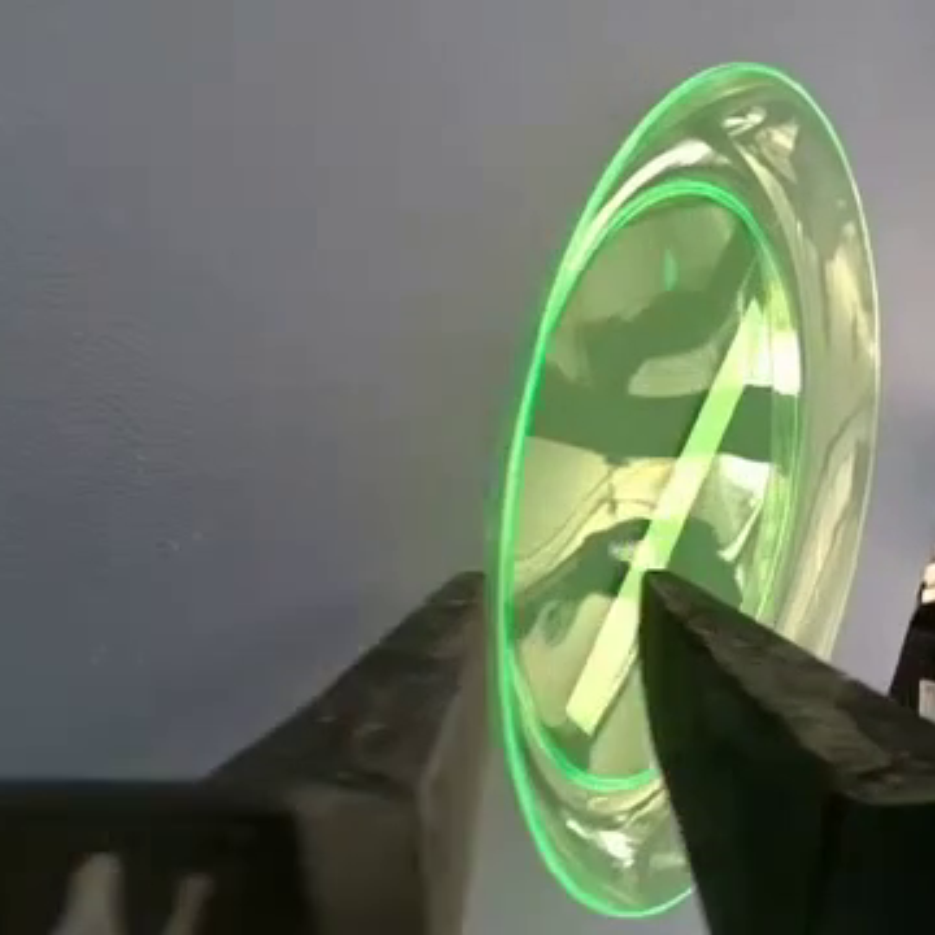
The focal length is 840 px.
Prompt: Sideways, where's the green plate located at (694, 429) compared to the fingertips, in centimetres?
Response: right by 2.9

Prompt: For the green plate located at (694, 429), give the up-or-down offset from the gripper's boresight in the wrist image. Measure in centimetres.
Response: up by 0.9

Prompt: Along the approach axis only, how far from the fingertips to the green plate located at (694, 429), in centimetres? Number only.
Response: 5.7

